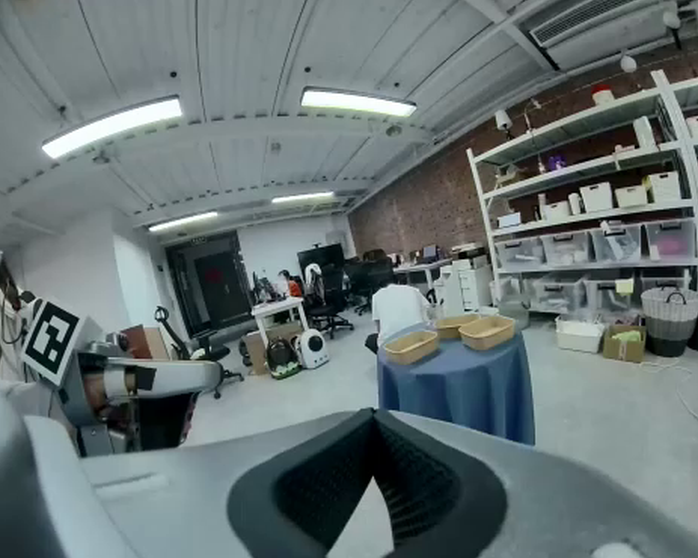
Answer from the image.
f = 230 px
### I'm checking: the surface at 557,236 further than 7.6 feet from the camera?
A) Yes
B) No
B

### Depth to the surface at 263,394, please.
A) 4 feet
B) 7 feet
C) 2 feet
B

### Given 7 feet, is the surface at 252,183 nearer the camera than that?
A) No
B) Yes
A

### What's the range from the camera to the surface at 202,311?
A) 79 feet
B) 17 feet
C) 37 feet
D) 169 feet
B

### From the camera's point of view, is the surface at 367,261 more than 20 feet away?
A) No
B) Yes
A

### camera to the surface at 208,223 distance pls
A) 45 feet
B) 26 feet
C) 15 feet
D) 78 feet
C

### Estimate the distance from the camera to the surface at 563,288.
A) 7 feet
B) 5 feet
B

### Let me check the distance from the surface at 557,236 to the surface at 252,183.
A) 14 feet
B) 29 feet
A

